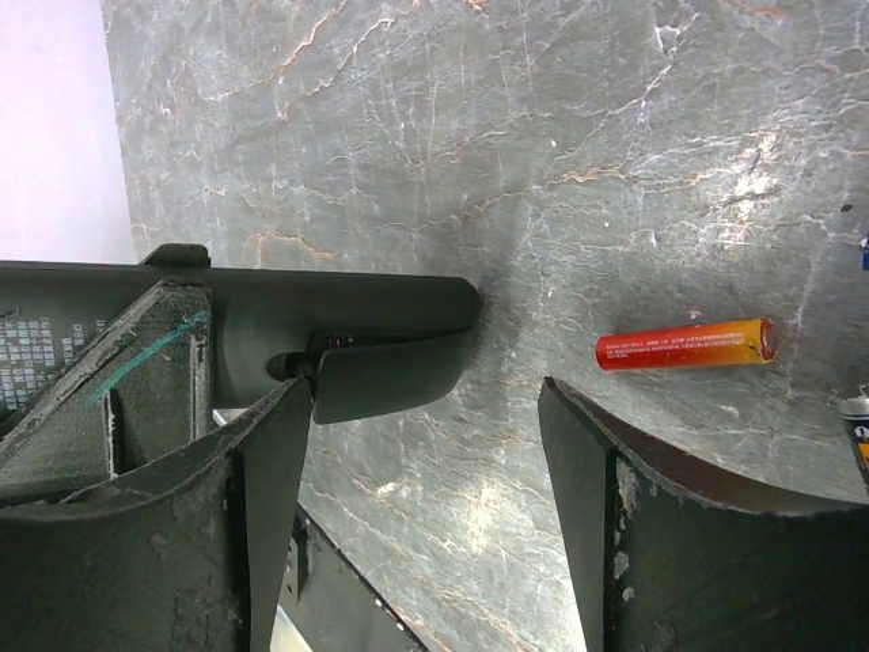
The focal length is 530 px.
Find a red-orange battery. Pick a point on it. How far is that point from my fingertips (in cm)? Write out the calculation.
Where the fingertips would meet: at (424, 392), depth ≈ 14.9 cm
Red-orange battery: at (747, 340), depth ≈ 12.0 cm
Ahead = object depth - fingertip depth = 12.0 - 14.9 = -2.9 cm
Right of the fingertips ≈ 7.4 cm
Down from the fingertips ≈ -1.5 cm
Distance = √(ahead² + right² + down²) = √((-2.9)² + 7.4² + (-1.5)²) = 8.1 cm
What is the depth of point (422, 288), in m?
0.17
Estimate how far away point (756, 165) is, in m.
0.12
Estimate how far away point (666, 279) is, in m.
0.14
